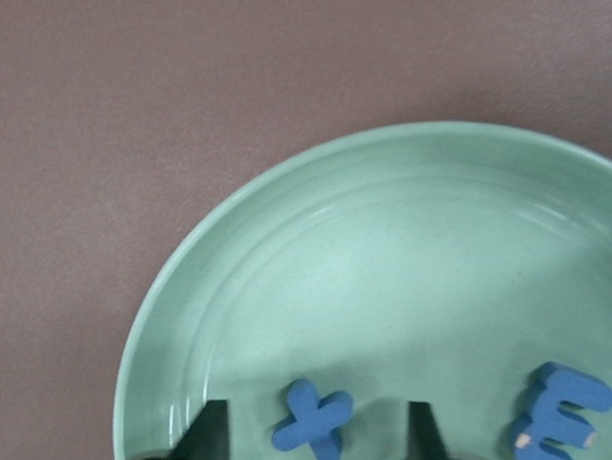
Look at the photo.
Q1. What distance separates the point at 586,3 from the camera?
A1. Approximately 149 millimetres.

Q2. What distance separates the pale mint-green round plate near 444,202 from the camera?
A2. Approximately 153 millimetres.

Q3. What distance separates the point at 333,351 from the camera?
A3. Approximately 165 millimetres.

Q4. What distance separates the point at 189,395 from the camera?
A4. Approximately 167 millimetres.

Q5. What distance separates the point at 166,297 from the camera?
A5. Approximately 150 millimetres.

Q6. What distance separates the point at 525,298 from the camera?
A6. Approximately 154 millimetres.

